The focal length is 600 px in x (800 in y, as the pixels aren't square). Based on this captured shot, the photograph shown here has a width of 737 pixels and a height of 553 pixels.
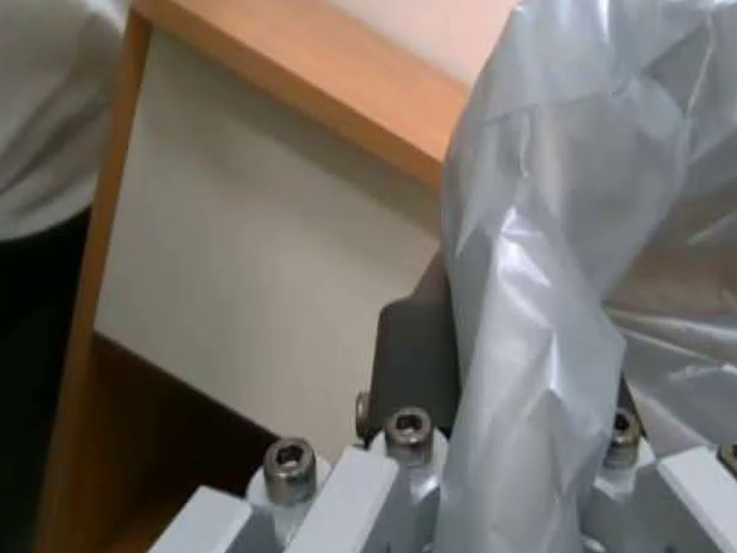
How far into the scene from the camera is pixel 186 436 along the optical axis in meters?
0.650

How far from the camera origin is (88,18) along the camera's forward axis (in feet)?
1.237

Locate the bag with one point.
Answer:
[715, 206]

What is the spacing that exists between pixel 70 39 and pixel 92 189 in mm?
95

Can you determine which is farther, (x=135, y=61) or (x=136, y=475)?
(x=136, y=475)

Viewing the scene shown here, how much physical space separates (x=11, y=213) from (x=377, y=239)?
224mm

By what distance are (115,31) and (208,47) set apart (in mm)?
140

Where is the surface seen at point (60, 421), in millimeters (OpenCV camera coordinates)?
(-193, 69, 393)

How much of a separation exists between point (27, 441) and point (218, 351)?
38.9 centimetres

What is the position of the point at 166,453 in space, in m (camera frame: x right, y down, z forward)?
(-0.198, 0.131, 0.610)

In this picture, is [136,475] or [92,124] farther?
[136,475]

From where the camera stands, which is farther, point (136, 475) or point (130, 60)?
point (136, 475)

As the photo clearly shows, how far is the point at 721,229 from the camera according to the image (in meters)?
0.157

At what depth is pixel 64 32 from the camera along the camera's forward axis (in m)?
0.364

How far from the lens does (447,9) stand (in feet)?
1.985

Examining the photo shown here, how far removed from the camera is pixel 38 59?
354 millimetres

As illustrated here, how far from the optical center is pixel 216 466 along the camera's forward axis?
2.157 feet

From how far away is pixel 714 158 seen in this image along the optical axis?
0.467ft
